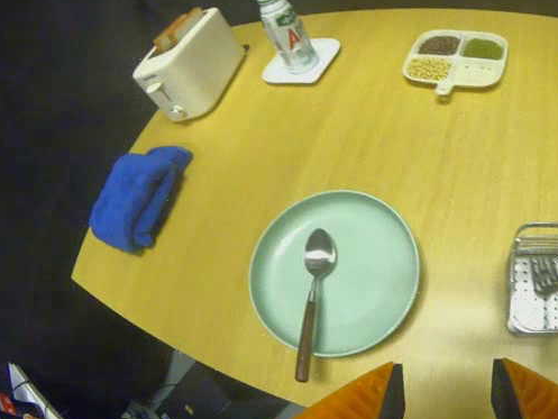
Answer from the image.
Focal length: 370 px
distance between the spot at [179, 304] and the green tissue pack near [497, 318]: not visible
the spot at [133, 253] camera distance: 615 mm
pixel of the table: [496, 164]
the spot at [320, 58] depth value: 643 mm
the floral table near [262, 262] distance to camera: no floral table visible
